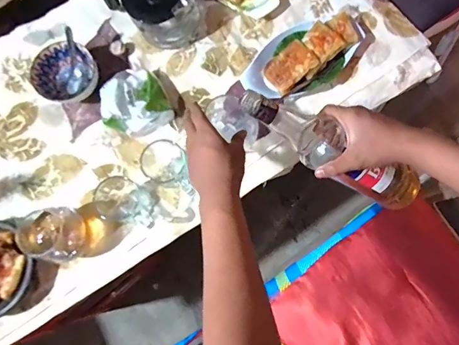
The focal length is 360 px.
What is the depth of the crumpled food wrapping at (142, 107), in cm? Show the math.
Endpoints: (100, 111), (174, 111)
Physical span ~ 13.3 cm
Span in pixels = 174 - 100 = 74 px
Distance = focal length * physical span / span in pixels = 360 * 13.3 / 74 = 64.7 cm
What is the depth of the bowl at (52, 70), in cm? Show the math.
Endpoints: (29, 72), (99, 72)
Physical span ~ 12.8 cm
Span in pixels = 99 - 29 = 70 px
Distance = focal length * physical span / span in pixels = 360 * 12.8 / 70 = 65.8 cm
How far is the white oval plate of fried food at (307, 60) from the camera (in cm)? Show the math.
Endpoints: (252, 91), (360, 17)
Physical span ~ 24.4 cm
Span in pixels = sqrt((360 - 252)**2 + (91 - 17)**2) = 131 px
Distance = focal length * physical span / span in pixels = 360 * 24.4 / 131 = 67.1 cm
